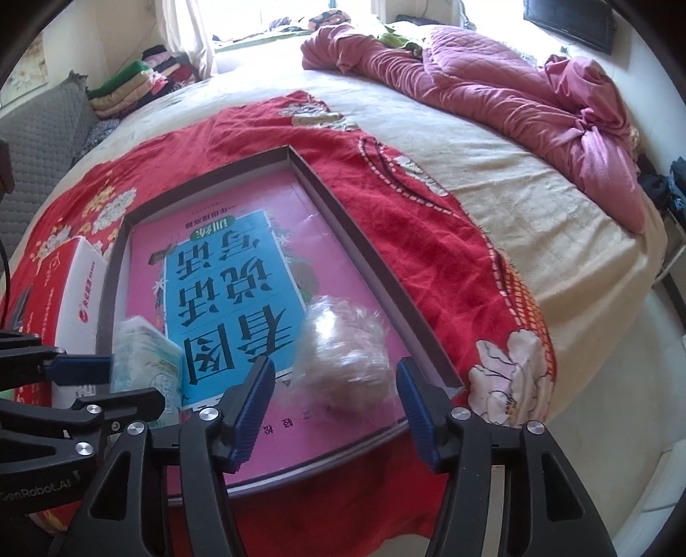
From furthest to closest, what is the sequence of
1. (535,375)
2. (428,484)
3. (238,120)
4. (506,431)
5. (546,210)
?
(238,120) > (546,210) > (535,375) > (428,484) > (506,431)

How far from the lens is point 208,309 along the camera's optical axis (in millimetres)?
190

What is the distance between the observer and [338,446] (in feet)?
0.437

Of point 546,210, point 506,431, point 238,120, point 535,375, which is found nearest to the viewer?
point 506,431

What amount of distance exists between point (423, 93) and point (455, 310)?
0.554m

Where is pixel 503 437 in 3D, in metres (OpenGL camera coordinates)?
(0.055, -0.048, -0.065)

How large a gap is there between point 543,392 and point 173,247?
359mm

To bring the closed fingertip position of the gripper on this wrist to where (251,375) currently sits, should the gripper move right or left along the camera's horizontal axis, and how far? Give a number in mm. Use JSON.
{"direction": "left", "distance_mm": 36}

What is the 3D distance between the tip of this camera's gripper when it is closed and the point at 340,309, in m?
0.034

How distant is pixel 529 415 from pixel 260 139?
1.485ft

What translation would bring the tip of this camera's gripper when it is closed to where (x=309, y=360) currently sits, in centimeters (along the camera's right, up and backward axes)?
(-1.5, 0.3, 0.0)

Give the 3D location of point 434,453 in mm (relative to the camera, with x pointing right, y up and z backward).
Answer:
(29, -48, -66)

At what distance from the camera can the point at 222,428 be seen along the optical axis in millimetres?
71

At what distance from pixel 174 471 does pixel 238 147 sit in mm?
405

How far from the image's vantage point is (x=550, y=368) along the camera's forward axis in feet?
0.490

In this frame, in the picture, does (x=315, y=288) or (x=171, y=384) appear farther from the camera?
(x=315, y=288)

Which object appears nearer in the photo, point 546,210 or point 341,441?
point 341,441

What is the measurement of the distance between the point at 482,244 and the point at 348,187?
143mm

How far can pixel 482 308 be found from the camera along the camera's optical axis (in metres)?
0.173

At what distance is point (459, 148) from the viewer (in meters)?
0.323

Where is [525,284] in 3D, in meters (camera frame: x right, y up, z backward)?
(0.166, 0.008, -0.191)

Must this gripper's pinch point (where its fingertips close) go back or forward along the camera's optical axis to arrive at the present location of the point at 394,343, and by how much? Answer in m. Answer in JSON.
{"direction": "forward", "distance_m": 0.038}

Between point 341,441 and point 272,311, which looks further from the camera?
point 272,311

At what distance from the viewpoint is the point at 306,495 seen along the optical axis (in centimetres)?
11.7

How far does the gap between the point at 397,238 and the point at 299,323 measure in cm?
11.0

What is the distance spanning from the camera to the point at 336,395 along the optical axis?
0.126m

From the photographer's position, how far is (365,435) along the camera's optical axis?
0.137 metres
